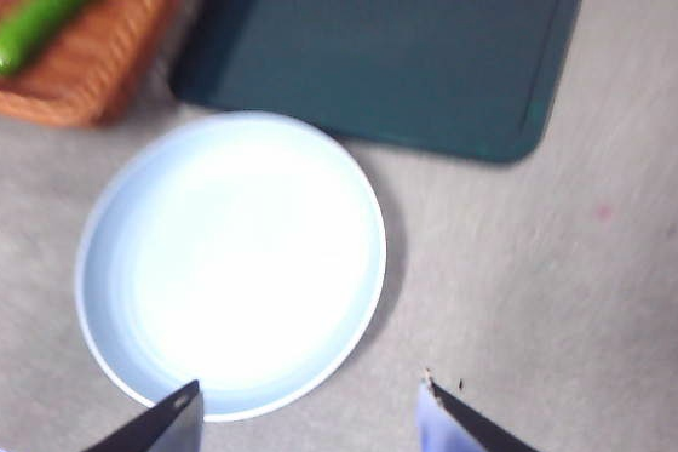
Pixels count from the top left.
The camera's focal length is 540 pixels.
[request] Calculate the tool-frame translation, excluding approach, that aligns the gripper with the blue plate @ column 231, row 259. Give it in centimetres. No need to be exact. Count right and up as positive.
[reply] -5, -4
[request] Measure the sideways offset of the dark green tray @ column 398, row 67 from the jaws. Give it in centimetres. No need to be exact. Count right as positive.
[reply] 6
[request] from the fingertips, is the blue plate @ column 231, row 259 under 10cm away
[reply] No.
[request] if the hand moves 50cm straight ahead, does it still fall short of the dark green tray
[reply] No.
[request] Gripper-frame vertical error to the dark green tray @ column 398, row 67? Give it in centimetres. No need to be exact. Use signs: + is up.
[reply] 8
